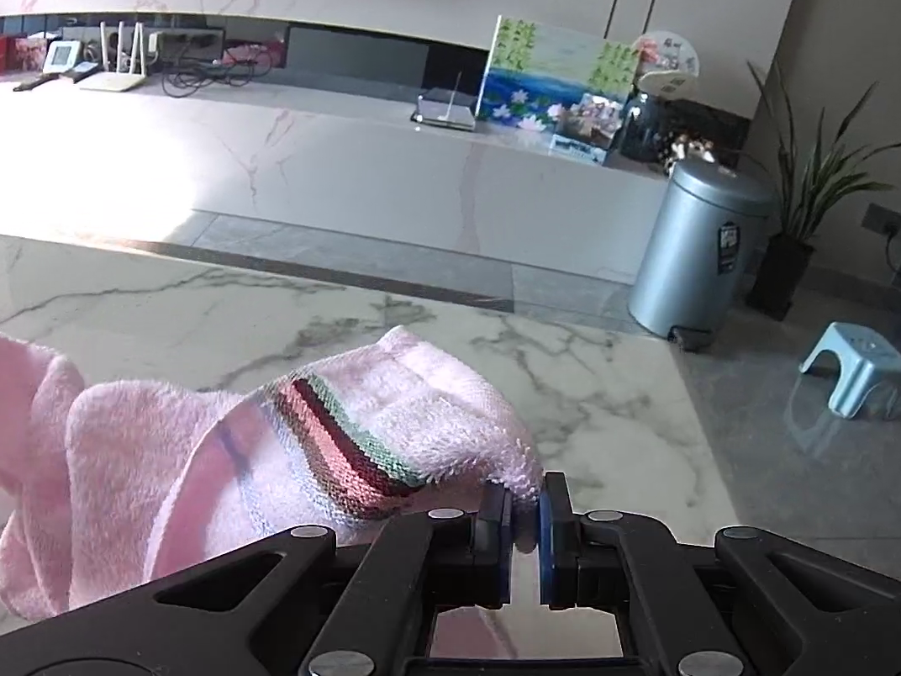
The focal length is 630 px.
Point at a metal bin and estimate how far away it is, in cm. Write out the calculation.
Location: (702, 250)
Opposite edges: (650, 234), (747, 267)
Span in the image = √((747 - 650)² + (267 - 234)²) = 102 px
Physical span ≈ 24.0 cm
Distance from the camera = focal length · physical span / span in the image = 630 · 24.0 / 102 = 148.2 cm
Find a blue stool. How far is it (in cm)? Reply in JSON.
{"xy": [853, 367], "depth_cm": 135.3}
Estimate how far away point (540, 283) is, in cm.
155.8
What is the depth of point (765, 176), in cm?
164.5
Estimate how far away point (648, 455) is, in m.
0.475
